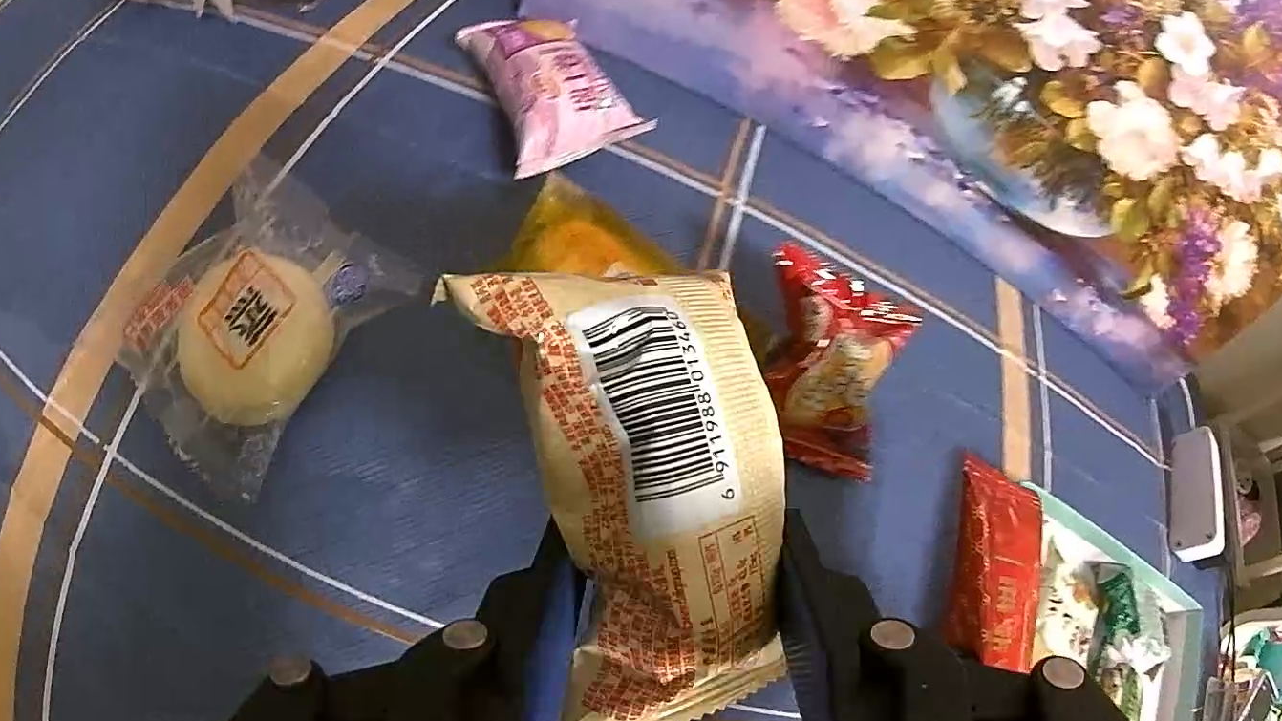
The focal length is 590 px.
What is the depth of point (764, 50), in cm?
28.5
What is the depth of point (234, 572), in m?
0.15
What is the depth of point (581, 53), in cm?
24.2
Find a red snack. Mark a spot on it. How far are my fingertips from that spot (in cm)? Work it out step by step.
Where the fingertips would meet: pixel (670, 526), depth ≈ 13.1 cm
Red snack: pixel (845, 337), depth ≈ 21.2 cm
Ahead = object depth − fingertip depth = 21.2 − 13.1 = 8.1 cm
Right of the fingertips ≈ 6.5 cm
Down from the fingertips ≈ -4.8 cm
Straight-line distance = √(ahead² + right² + down²) = √(8.1² + 6.5² + (-4.8)²) = 11.4 cm
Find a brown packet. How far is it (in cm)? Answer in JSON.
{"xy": [650, 411], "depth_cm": 9.4}
